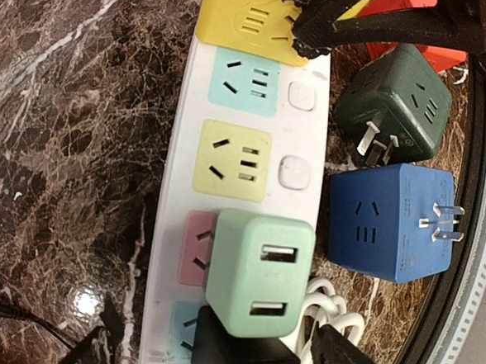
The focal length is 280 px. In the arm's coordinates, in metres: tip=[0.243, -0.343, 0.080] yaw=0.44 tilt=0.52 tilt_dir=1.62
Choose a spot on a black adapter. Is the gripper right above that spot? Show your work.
Black adapter: pixel (230, 362)
Where the gripper would land: (221, 344)
Gap right in the picture ~ 0.000 m
Gap up in the picture ~ 0.001 m
Picture right, in the arm's axes = (cos(yaw), sin(yaw)) = (cos(0.44), sin(0.44)) = (0.905, 0.426)
Picture up, in the arm's axes = (-sin(yaw), cos(yaw)) = (-0.426, 0.905)
Move = gap right * picture right + gap up * picture up = 0.000 * (0.905, 0.426) + 0.001 * (-0.426, 0.905) = (0.000, 0.001) m
Goal = tip + move = (0.243, -0.343) + (0.000, 0.001) = (0.243, -0.342) m
Length of the move = sqrt(0.000**2 + 0.001**2) = 0.001 m
Lined up (within 0.02 m)? 0.001 < 0.02, so yes
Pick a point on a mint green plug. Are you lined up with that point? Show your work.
Mint green plug: pixel (263, 252)
Where the gripper would land: (221, 344)
Gap right in the picture ~ 0.010 m
Gap up in the picture ~ 0.036 m
Picture right, in the arm's axes = (cos(yaw), sin(yaw)) = (cos(0.44), sin(0.44)) = (0.905, 0.426)
Picture up, in the arm's axes = (-sin(yaw), cos(yaw)) = (-0.426, 0.905)
Move = gap right * picture right + gap up * picture up = 0.010 * (0.905, 0.426) + 0.036 * (-0.426, 0.905) = (-0.006, 0.037) m
Goal = tip + move = (0.243, -0.343) + (-0.006, 0.037) = (0.237, -0.306) m
Length of the move = sqrt((-0.006)**2 + 0.037**2) = 0.037 m
Lined up (within 0.02 m)? 0.037 >= 0.02, so no
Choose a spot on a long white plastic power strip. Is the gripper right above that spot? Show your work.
Long white plastic power strip: pixel (297, 129)
Where the gripper would land: (221, 344)
Gap right in the picture ~ 0.047 m
Gap up in the picture ~ 0.087 m
Picture right, in the arm's axes = (cos(yaw), sin(yaw)) = (cos(0.44), sin(0.44)) = (0.905, 0.426)
Picture up, in the arm's axes = (-sin(yaw), cos(yaw)) = (-0.426, 0.905)
Move = gap right * picture right + gap up * picture up = 0.047 * (0.905, 0.426) + 0.087 * (-0.426, 0.905) = (0.005, 0.099) m
Goal = tip + move = (0.243, -0.343) + (0.005, 0.099) = (0.248, -0.244) m
Length of the move = sqrt(0.005**2 + 0.099**2) = 0.099 m
Lined up (within 0.02 m)? 0.099 >= 0.02, so no
